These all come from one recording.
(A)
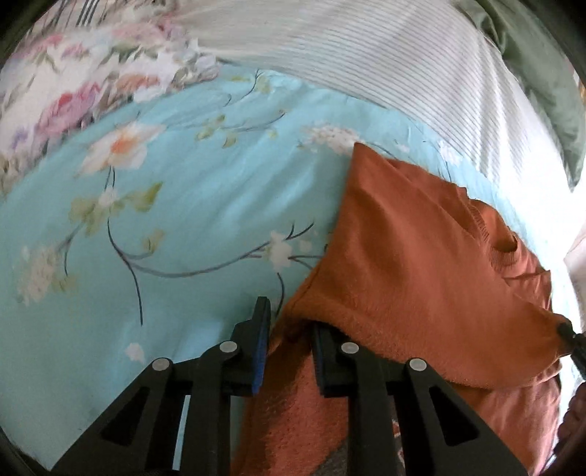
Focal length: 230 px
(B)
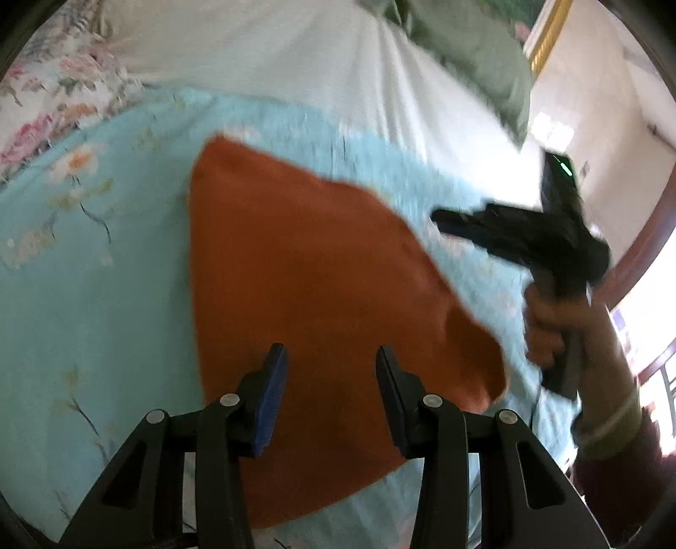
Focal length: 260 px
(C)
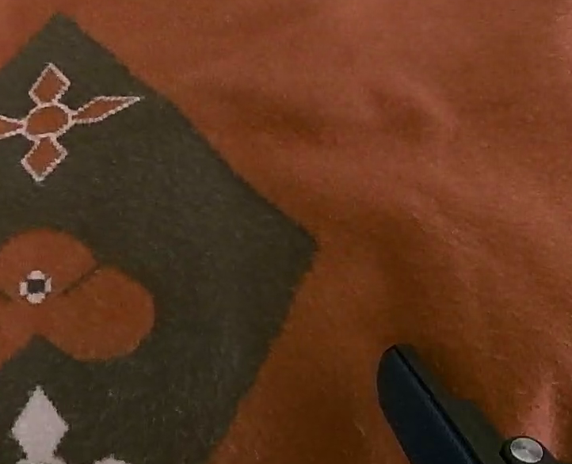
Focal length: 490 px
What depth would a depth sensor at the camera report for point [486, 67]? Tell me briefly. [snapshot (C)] Somewhere near 19.5 centimeters.
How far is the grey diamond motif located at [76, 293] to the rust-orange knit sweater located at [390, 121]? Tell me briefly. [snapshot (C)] Estimated: 12.6 centimeters.
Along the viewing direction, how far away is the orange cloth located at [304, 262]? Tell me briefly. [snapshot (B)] About 18.9 centimeters.
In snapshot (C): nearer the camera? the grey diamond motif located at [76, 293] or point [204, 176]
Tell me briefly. The grey diamond motif located at [76, 293].
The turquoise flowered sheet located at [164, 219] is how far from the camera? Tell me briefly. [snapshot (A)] I'd say 13.5 centimeters.
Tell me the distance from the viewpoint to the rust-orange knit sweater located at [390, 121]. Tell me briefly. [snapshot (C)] 17.9 centimeters or so.
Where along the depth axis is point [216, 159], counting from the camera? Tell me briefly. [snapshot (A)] Close to 17.5 centimeters.
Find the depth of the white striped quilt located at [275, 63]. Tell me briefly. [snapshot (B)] Its depth is about 35.0 centimeters.
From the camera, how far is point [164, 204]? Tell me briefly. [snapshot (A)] That's 14.2 centimeters.
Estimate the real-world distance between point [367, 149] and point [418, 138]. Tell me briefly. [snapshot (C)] Just about 2.3 centimeters.
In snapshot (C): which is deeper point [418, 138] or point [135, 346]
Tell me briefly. Point [418, 138].
